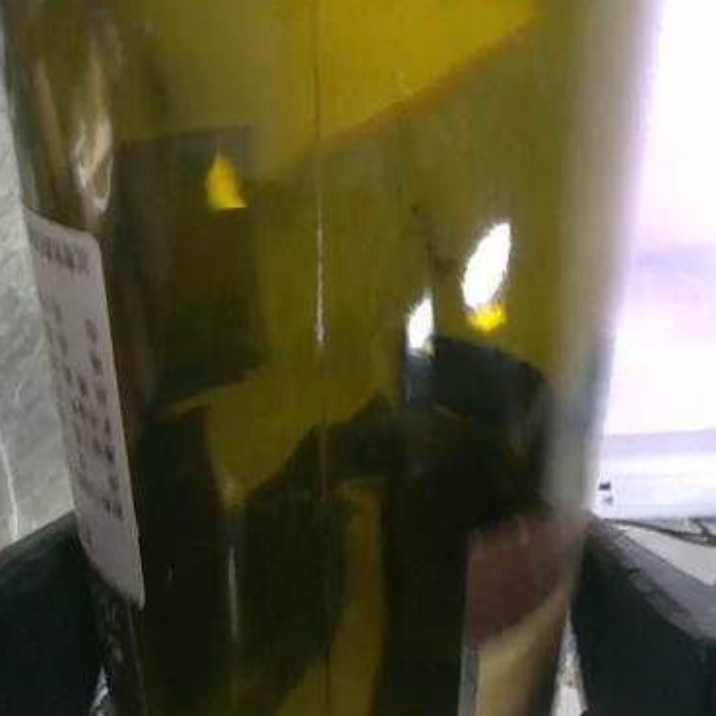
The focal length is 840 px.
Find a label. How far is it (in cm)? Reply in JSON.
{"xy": [90, 410], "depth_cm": 9.5}
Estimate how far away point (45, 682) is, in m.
0.107
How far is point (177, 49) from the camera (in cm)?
7.6
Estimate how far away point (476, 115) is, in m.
0.083
